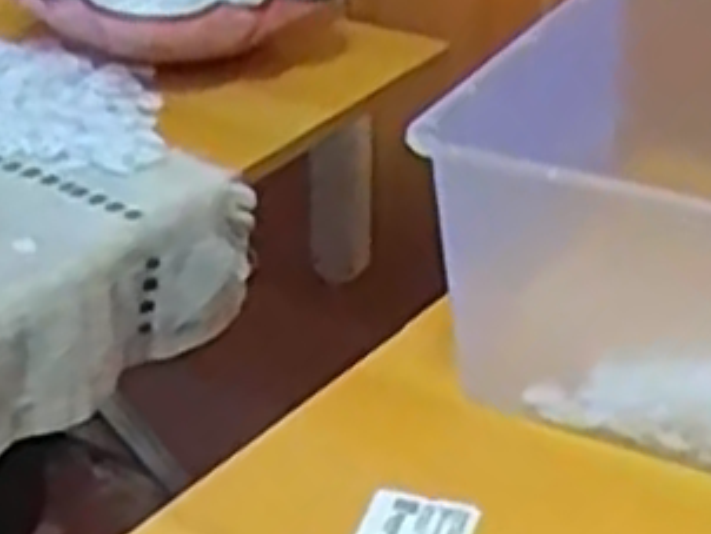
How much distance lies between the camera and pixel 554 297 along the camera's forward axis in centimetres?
66.0

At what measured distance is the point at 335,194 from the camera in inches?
49.23

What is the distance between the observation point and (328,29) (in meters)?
1.120

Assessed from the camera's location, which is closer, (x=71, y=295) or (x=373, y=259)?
(x=71, y=295)

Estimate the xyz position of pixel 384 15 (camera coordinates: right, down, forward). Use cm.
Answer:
(2.4, -19.8, 117.1)

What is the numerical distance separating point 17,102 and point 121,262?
19.1 cm

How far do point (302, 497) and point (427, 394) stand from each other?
0.090 m

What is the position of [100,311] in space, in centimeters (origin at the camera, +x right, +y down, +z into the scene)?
(-14.4, 2.6, 82.2)

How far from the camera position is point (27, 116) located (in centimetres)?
94.6

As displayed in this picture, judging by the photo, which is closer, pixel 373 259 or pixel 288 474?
pixel 288 474

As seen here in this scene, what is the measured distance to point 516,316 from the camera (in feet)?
2.190

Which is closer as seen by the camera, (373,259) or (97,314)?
(97,314)

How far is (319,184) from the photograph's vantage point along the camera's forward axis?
4.047 feet

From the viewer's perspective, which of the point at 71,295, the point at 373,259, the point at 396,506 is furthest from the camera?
the point at 373,259

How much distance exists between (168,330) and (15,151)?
0.495 ft

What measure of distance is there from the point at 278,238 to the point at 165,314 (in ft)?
1.200

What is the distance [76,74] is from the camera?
0.992m

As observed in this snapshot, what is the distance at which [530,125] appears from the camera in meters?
0.744

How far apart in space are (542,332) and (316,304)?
2.064 ft

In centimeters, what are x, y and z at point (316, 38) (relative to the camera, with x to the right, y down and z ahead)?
(-2.9, -17.0, 111.0)

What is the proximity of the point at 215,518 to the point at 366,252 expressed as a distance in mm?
679

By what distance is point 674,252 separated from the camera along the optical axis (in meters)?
0.609

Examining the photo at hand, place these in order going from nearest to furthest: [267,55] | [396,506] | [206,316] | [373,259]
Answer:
[396,506], [206,316], [267,55], [373,259]
